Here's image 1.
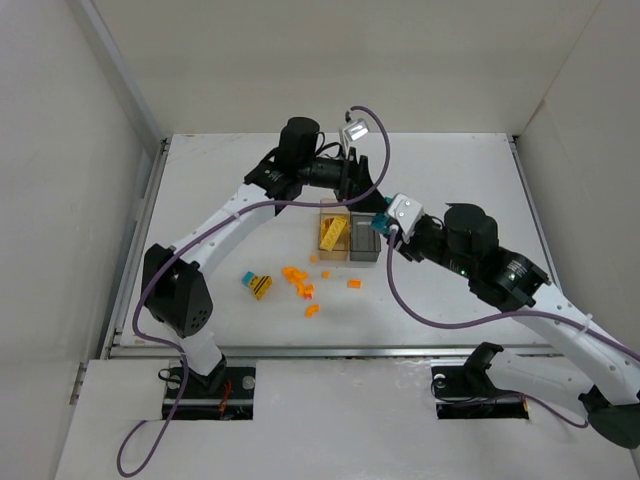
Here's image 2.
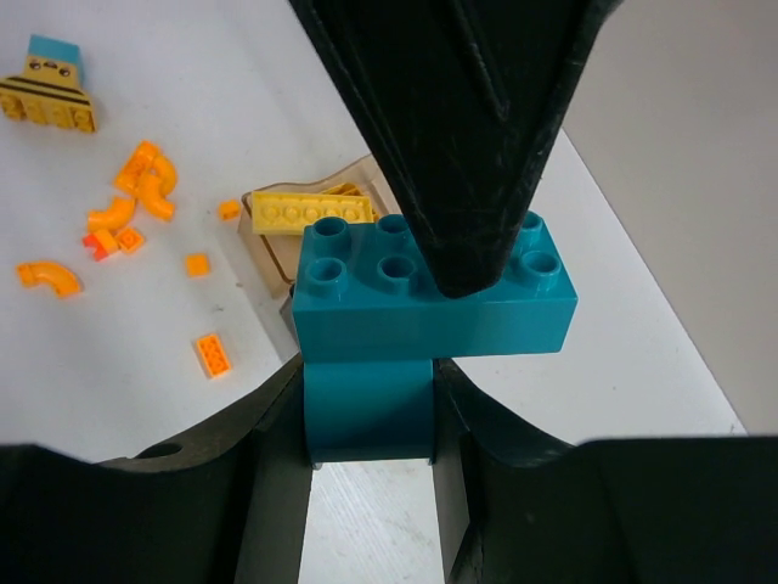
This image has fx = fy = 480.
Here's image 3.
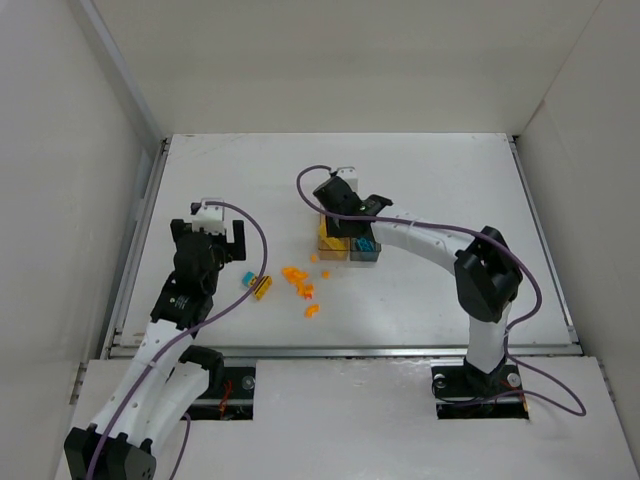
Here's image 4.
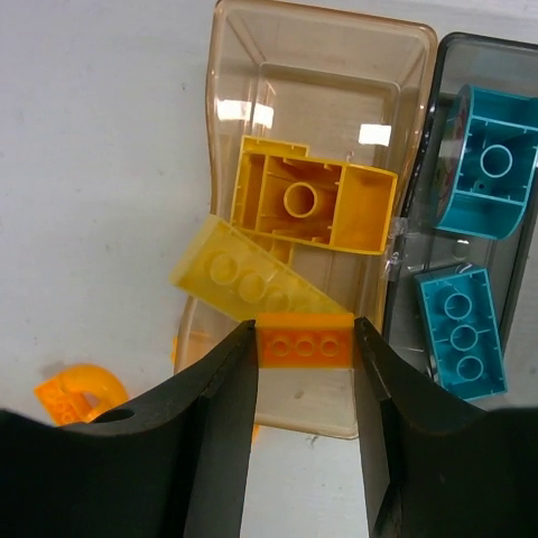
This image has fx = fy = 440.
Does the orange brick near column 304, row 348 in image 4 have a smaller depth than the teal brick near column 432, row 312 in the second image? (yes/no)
no
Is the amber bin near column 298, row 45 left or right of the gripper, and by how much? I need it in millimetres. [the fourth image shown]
left 5 mm
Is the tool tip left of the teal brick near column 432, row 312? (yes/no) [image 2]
yes
